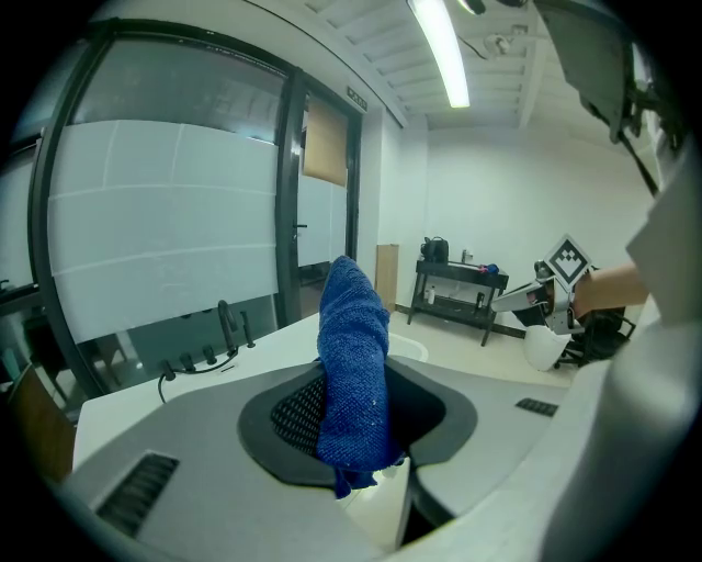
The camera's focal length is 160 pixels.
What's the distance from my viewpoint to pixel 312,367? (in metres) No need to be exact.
0.1 meters
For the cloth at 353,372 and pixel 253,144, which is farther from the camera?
Pixel 253,144
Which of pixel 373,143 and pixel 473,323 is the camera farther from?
Pixel 473,323
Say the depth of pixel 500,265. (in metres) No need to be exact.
1.6 meters
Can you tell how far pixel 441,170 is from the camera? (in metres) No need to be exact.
1.7 meters
